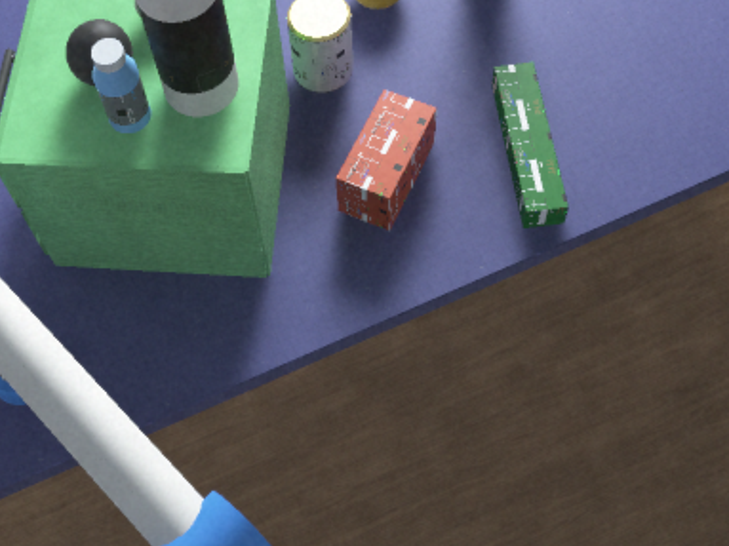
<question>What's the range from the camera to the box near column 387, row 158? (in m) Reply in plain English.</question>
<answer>I'd say 1.28m.</answer>
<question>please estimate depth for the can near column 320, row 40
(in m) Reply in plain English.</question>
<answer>About 1.32m from the camera.</answer>
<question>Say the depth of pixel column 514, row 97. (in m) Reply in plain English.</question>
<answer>Pixel column 514, row 97 sits about 1.36m away.</answer>
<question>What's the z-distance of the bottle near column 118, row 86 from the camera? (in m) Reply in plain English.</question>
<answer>Roughly 1.05m.</answer>
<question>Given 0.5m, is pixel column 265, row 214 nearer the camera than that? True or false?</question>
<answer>false</answer>
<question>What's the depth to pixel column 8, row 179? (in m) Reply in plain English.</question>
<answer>About 1.14m from the camera.</answer>
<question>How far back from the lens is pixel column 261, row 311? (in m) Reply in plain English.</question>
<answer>Around 1.29m.</answer>
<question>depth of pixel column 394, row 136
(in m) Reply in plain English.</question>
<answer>About 1.29m from the camera.</answer>
